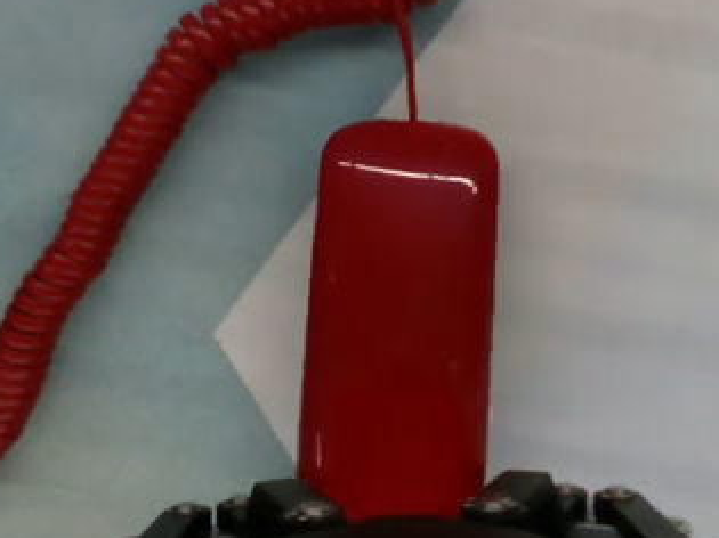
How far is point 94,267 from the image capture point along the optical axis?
10.82 inches

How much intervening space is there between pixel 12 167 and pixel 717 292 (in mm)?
192

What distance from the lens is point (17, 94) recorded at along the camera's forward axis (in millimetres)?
273

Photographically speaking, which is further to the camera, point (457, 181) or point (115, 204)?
point (115, 204)

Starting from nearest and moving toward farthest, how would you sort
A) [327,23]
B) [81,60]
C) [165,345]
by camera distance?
[327,23] → [81,60] → [165,345]

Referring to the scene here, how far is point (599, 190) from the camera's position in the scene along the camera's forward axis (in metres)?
0.268

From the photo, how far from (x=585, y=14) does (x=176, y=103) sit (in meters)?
0.105

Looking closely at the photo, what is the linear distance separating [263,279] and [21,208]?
0.067 m

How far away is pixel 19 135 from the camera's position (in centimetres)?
27.6

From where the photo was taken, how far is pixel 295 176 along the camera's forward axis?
0.897 feet

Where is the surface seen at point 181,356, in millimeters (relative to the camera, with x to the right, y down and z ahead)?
(-49, 24, 291)

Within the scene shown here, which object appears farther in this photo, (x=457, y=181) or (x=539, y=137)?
(x=539, y=137)

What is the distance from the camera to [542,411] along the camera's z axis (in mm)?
287

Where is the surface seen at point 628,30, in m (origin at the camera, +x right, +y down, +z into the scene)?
(0.068, -0.060, 0.256)

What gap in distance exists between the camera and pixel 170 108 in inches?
10.06

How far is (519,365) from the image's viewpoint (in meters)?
0.284

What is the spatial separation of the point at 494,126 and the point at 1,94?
12.9 centimetres

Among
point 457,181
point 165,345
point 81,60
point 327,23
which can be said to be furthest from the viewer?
point 165,345

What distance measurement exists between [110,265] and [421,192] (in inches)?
4.90

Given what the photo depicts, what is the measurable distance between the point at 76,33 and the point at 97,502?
134 mm

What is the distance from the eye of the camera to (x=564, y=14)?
25.6 centimetres

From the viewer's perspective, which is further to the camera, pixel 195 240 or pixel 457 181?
pixel 195 240

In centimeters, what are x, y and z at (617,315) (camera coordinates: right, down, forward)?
(7.0, 1.3, 27.8)
